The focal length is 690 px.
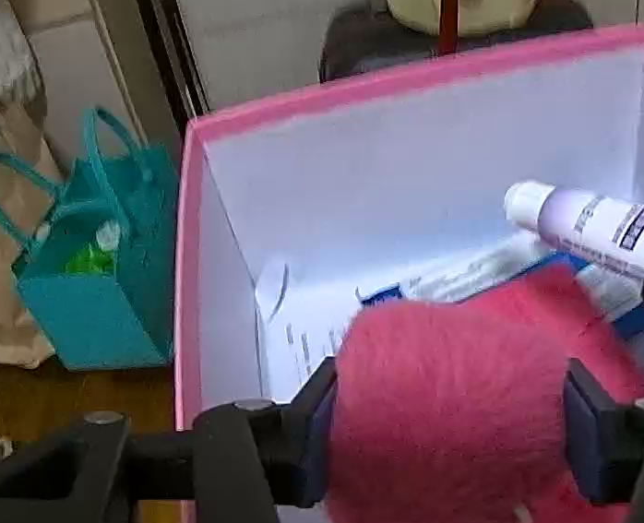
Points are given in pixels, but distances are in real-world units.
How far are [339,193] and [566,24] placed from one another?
617 millimetres

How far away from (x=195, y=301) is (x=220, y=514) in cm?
14.7

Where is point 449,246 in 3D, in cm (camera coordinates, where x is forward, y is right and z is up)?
(33.0, 6.2, 0.7)

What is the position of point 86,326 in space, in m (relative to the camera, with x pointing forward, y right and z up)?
(0.911, -0.327, -0.092)

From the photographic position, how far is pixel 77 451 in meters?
0.091

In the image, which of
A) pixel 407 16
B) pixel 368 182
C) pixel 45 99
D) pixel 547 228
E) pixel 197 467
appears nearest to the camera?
pixel 197 467

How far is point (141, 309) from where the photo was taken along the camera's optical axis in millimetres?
902

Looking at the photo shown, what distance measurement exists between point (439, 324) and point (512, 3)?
27.83 inches

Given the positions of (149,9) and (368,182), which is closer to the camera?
(368,182)

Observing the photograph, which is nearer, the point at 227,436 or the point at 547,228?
the point at 227,436

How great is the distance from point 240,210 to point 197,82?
79.7 cm

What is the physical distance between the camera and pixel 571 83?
274 mm

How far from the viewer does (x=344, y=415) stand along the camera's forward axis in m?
0.129

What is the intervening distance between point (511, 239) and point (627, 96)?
86mm

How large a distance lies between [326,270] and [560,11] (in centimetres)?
63.8

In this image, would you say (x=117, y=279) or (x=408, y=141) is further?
(x=117, y=279)

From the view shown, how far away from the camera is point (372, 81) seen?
0.882 feet

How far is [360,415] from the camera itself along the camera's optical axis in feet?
0.421

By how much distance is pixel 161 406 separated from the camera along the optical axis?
1.152m

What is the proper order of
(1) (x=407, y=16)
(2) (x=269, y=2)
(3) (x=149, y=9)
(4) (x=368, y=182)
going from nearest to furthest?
(4) (x=368, y=182) < (3) (x=149, y=9) < (1) (x=407, y=16) < (2) (x=269, y=2)

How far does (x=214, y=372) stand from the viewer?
0.704ft

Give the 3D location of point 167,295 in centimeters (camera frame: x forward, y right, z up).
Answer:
(98.8, -22.6, -5.1)

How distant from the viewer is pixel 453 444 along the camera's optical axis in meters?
0.125
